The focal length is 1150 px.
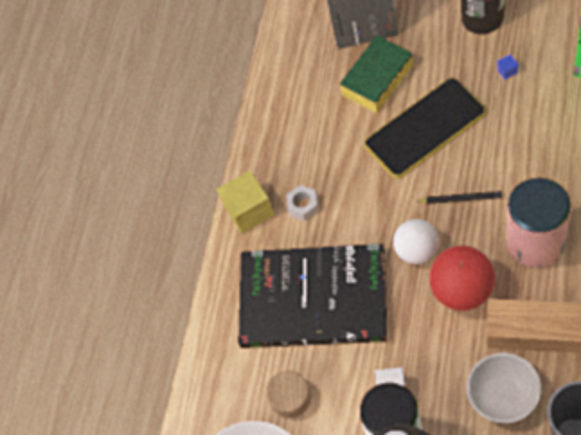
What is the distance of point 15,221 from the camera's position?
8.342ft

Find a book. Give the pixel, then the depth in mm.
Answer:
[312, 297], 1453 mm

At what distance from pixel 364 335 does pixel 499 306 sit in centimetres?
16.9

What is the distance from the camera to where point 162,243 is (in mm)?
2460

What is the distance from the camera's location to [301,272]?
1471 millimetres

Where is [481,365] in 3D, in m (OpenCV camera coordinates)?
(0.230, 0.179, 1.374)

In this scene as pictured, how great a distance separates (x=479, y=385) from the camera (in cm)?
137.8

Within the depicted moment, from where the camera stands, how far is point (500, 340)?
1.38 meters

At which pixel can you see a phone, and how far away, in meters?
(425, 128), 1.551 meters

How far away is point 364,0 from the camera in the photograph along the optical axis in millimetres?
1553

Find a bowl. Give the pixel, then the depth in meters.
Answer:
(502, 387), 1.377 meters

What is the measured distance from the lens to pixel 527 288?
143.4cm

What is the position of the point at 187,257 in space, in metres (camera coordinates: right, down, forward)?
(-0.217, 0.086, 2.435)

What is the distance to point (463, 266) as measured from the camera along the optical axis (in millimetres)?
1379
